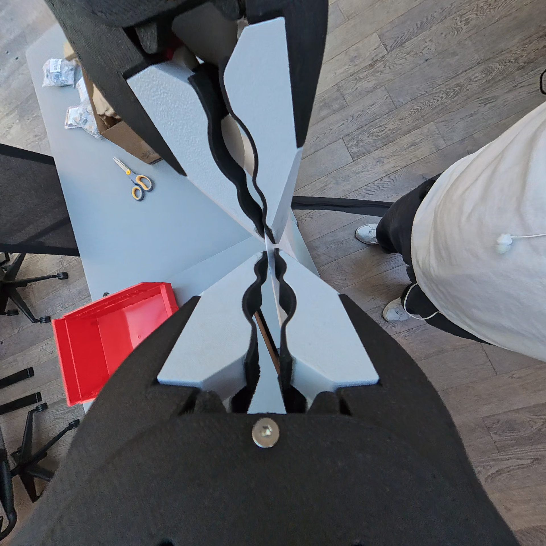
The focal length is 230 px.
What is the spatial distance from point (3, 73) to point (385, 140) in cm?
353.4

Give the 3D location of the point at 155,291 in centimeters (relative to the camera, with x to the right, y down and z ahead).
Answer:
(-29.9, 4.6, 58.3)

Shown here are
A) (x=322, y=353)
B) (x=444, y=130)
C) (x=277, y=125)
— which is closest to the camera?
(x=322, y=353)

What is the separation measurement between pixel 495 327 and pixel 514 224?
0.147 metres

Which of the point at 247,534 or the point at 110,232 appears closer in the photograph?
the point at 247,534

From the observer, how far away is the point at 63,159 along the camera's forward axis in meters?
0.881

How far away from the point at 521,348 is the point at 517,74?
5.551 ft

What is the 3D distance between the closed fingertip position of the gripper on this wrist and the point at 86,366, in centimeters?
70.3

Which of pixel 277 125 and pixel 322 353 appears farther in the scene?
pixel 277 125

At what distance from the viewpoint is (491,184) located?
0.895 ft

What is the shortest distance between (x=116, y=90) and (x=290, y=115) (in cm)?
6.9

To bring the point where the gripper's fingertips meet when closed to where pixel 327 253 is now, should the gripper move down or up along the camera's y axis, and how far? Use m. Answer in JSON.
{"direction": "up", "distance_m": 0.103}

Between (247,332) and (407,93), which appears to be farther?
(407,93)

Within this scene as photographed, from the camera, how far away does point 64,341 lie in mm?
573

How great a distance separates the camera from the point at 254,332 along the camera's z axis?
8.1 centimetres

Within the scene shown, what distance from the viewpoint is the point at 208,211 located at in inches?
28.02

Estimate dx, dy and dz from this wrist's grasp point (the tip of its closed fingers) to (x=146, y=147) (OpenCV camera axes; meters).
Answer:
(-0.379, -0.362, 0.532)

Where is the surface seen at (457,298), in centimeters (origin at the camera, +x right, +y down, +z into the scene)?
(28.3, 3.9, 35.2)

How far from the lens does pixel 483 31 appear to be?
121.8 centimetres

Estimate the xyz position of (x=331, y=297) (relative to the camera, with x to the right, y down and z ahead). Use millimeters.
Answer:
(24, 10, 94)

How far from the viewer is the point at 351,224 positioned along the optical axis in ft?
4.394

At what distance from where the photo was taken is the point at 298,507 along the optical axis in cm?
4.0

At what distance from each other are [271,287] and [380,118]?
136.8 centimetres

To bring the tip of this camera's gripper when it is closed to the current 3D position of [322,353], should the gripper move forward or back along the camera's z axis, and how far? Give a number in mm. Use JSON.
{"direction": "back", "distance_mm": 81}

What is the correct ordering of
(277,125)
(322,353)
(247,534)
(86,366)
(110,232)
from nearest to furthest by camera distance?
(247,534) < (322,353) < (277,125) < (86,366) < (110,232)

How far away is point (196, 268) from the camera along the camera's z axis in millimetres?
594

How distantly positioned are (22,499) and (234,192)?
3.169 metres
